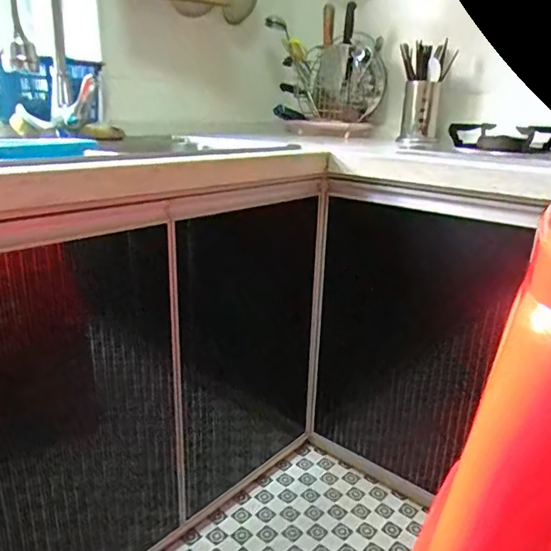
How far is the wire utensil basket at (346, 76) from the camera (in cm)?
157.0
